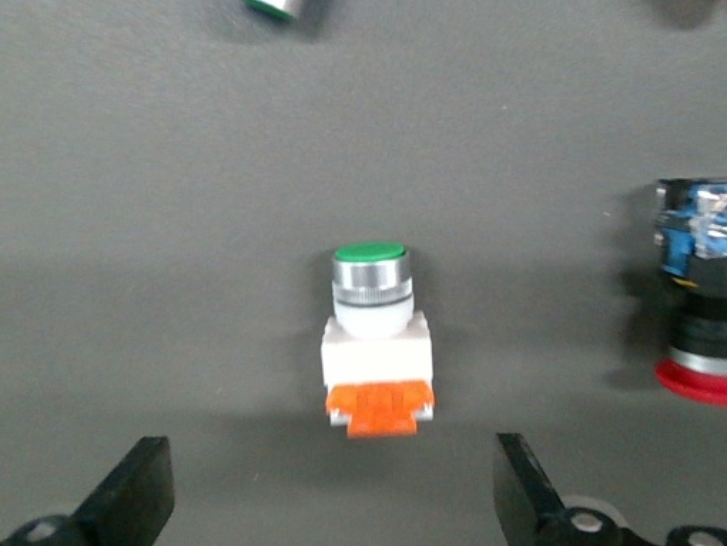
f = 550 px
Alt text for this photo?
Push-button switches on a grey surface, seen from a gripper
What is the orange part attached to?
The white block of the middle switch
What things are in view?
A push button with a white and orange base, a partly visible red-ended device, the edge of another object at the top, and two black gripper fingers on a grey surface.
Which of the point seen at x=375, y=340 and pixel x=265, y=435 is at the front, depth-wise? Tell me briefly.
Closer: the point seen at x=375, y=340
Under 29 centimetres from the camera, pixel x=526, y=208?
yes
